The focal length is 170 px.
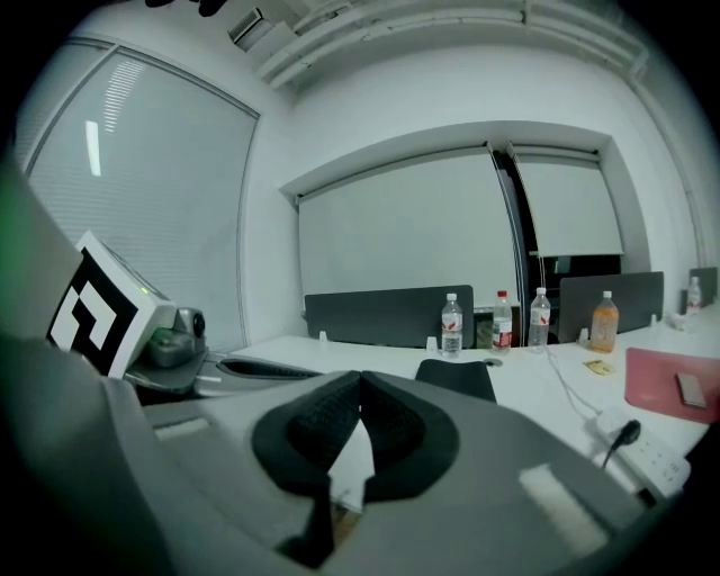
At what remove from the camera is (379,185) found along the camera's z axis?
91.0 centimetres

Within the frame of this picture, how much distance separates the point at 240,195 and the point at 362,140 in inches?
31.02

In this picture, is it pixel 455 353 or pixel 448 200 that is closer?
pixel 455 353

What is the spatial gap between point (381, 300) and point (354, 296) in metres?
0.131

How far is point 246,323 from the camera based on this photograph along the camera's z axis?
837 mm

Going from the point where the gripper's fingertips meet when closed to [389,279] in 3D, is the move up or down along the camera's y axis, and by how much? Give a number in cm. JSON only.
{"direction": "up", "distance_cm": 9.3}

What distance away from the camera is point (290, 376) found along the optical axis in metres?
0.124

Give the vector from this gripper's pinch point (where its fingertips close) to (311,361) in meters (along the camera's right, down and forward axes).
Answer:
(-0.187, 0.243, 0.520)

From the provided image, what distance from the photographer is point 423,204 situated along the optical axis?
0.812m

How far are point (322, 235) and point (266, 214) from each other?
1.314ft

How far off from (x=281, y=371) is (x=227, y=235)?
0.987 metres

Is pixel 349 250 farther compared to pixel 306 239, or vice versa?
pixel 306 239

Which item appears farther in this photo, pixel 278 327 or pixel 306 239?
pixel 306 239

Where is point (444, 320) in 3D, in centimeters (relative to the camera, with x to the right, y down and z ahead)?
(29.7, 11.6, 55.3)

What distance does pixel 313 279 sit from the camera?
1.126 meters

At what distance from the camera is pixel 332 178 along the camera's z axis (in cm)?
102.0

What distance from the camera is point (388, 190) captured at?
888 mm

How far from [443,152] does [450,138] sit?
86 mm

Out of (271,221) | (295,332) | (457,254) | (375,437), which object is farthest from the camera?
(295,332)

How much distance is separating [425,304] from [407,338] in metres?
0.161

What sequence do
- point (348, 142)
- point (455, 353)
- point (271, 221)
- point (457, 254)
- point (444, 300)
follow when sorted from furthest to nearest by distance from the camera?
point (271, 221) → point (348, 142) → point (457, 254) → point (444, 300) → point (455, 353)

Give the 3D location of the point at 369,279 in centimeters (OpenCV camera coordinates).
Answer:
(5.4, -4.2, 95.2)

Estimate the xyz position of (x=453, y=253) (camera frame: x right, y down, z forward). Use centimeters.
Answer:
(45.9, -16.3, 76.1)

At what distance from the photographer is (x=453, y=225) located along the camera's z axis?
75.4 centimetres

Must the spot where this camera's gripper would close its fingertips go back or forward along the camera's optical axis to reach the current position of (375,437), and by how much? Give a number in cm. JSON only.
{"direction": "back", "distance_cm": 2.2}

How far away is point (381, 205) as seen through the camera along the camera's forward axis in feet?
2.979

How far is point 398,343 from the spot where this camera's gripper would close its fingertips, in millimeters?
643
